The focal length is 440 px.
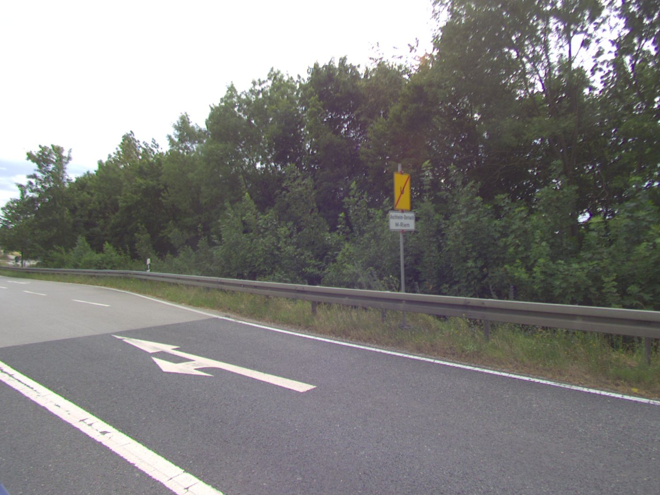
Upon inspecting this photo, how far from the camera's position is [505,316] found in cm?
620

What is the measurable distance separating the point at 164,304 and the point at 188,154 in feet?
63.1

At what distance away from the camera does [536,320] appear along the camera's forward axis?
5.87m

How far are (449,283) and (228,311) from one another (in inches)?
210

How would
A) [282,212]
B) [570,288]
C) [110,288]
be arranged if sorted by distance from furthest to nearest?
[110,288] > [282,212] > [570,288]

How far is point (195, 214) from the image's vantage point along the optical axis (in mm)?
33126

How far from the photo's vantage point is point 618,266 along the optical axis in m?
7.21

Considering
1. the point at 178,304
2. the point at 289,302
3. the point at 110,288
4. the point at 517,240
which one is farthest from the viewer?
the point at 110,288

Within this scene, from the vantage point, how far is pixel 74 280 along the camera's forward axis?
25659 millimetres

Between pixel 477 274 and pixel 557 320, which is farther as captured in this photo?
pixel 477 274

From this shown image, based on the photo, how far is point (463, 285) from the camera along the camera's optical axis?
9.04 meters

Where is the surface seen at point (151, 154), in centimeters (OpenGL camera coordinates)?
(-1707, 864, -4151)

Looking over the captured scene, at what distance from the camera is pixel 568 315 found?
571 centimetres

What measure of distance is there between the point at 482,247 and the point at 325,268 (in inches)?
212

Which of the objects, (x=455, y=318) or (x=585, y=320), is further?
(x=455, y=318)

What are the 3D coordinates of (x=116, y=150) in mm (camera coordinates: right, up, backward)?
(-18631, 8218, -37835)

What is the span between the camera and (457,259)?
9.14 meters

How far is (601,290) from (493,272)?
1758mm

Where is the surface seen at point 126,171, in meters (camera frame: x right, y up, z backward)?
(-17.86, 6.47, -38.11)

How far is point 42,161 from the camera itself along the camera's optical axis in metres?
37.3

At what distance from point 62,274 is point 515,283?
29965 mm

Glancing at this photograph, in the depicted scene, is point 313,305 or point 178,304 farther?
point 178,304

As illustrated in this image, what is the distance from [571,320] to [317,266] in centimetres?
821
